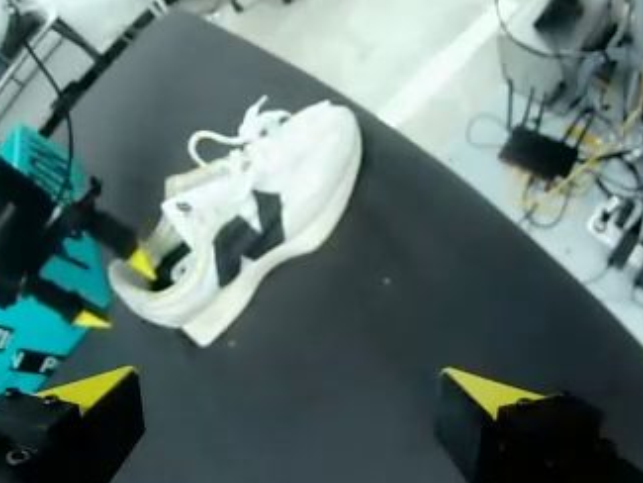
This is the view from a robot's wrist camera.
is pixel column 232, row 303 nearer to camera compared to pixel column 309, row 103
Yes.
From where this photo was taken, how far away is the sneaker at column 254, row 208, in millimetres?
372
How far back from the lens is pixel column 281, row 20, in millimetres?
1964
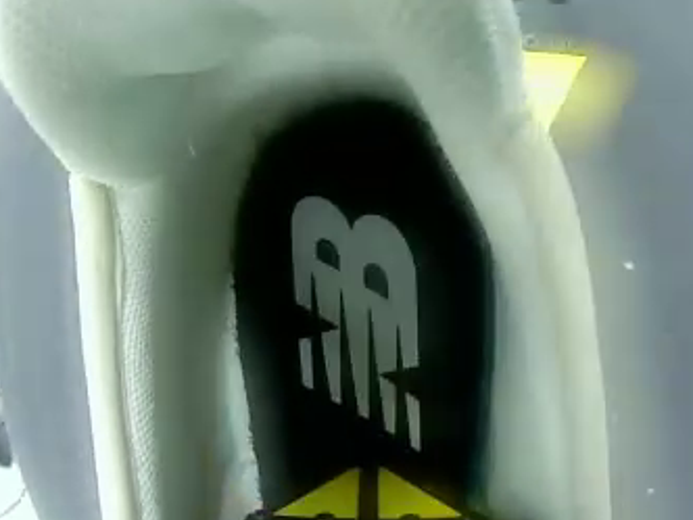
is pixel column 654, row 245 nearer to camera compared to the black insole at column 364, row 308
No.
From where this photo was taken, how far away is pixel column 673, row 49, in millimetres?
118
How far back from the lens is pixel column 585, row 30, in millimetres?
123
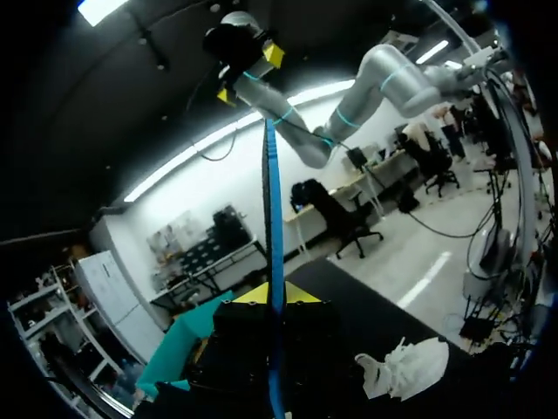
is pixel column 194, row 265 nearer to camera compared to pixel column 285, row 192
Yes.
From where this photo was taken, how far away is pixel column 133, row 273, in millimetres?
2449
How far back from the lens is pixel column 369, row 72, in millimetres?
291
